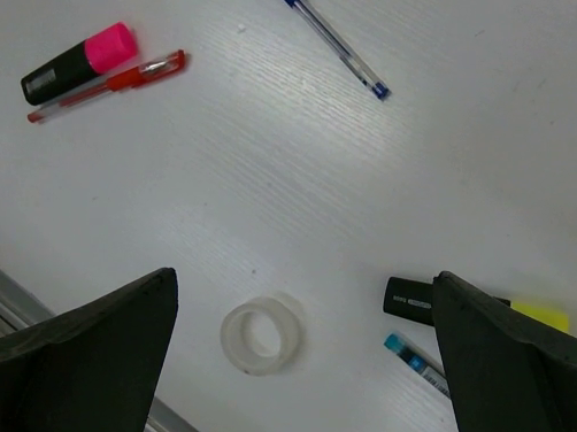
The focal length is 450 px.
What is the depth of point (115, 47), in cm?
31.9
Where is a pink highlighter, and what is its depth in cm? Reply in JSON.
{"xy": [112, 46], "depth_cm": 32.0}
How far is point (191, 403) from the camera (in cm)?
34.9
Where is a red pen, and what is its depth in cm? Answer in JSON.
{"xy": [155, 70], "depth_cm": 32.2}
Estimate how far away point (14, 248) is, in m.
0.39
